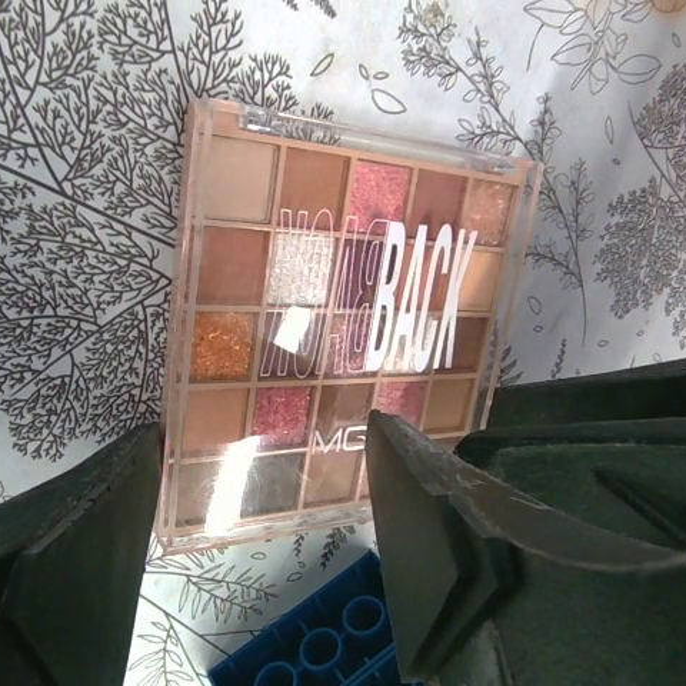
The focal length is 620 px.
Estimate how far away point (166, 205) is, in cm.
13.7
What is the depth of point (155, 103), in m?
0.130
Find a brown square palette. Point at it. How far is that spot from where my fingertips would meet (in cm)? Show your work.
Where the fingertips would meet: at (264, 427), depth ≈ 14.9 cm
Brown square palette: at (356, 235), depth ≈ 15.1 cm
Forward = object depth - fingertip depth = 15.1 - 14.9 = 0.2 cm
Right of the fingertips ≈ 2.3 cm
Down from the fingertips ≈ -4.7 cm
Distance = √(forward² + right² + down²) = √(0.2² + 2.3² + (-4.7)²) = 5.2 cm
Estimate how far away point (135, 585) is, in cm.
12.2
